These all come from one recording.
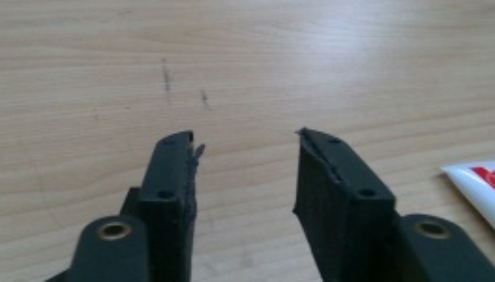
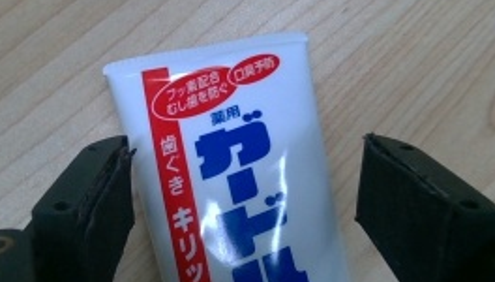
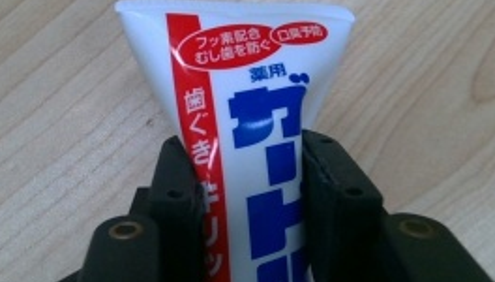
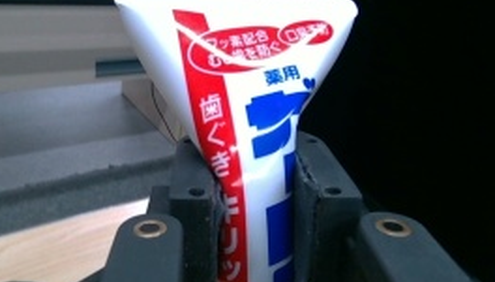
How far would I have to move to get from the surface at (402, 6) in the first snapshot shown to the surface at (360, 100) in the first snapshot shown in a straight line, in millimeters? 121 millimeters
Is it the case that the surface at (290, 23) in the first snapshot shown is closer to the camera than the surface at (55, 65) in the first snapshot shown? no
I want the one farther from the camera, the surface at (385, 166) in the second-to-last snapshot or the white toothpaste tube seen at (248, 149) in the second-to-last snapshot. Looks like the surface at (385, 166) in the second-to-last snapshot.
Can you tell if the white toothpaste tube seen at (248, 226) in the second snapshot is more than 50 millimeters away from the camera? yes
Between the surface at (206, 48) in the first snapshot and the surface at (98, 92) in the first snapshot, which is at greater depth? Looks like the surface at (206, 48) in the first snapshot.
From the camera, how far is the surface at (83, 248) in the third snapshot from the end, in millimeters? Somewhere near 65 millimeters.
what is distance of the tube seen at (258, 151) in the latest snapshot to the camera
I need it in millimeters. 90 millimeters or so.
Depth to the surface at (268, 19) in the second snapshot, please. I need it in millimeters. 134 millimeters from the camera.
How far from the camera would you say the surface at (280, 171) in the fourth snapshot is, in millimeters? The camera is 91 millimeters from the surface at (280, 171) in the fourth snapshot.
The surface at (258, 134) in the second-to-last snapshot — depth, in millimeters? 86 millimeters or so.
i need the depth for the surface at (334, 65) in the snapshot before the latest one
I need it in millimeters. 96 millimeters, roughly.
